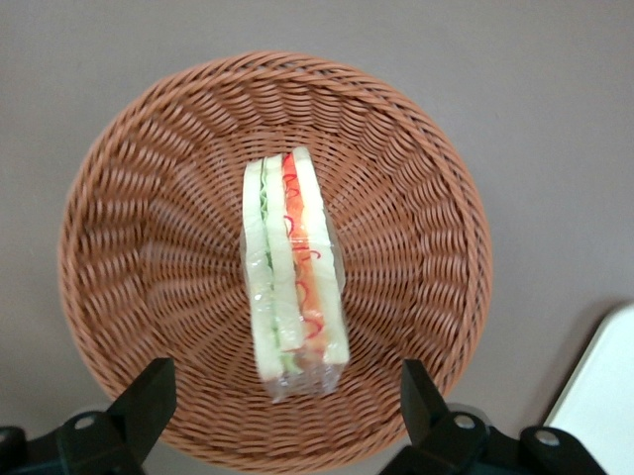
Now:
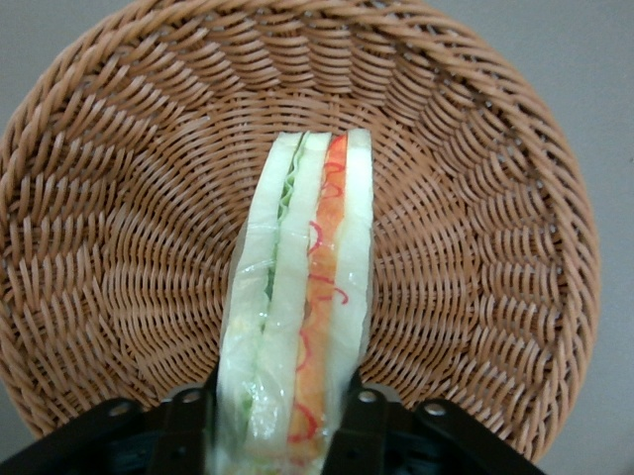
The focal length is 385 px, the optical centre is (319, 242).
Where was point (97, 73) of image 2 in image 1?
[117, 154]
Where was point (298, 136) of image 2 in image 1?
[260, 161]
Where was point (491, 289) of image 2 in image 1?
[423, 230]
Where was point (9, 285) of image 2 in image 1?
[88, 313]
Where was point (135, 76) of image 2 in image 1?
[140, 149]
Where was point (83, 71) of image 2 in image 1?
[108, 155]
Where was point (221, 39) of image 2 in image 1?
[192, 110]
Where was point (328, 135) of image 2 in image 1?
[280, 155]
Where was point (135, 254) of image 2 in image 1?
[166, 274]
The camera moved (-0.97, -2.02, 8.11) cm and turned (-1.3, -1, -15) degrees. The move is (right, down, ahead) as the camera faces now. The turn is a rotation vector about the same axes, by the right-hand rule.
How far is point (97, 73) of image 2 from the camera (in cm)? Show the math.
Same point in image 1: (117, 154)
Lens distortion: small
With the camera's turn undone = (117, 154) rotated by (1.3, 1, 15) degrees = (155, 97)
Shift in x = 155 - 97 = 58 px
Pixels from centre = 155 - 319 = -164 px
Depth = (focal length · move right - pixels from centre · move ahead) / shift = (385 · (-0.97) - (-164) · 8.11) / 58 = (-373.45 - (-1330.04)) / 58 = 956.59 / 58 = 16.5 cm
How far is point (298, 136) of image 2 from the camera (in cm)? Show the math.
Same point in image 1: (260, 161)
Lens distortion: small
With the camera's turn undone = (260, 161) rotated by (1.3, 1, 15) degrees = (291, 140)
Shift in x = 291 - 298 = -7 px, too small to triangulate
Depth by eye ≈ 17.0 cm
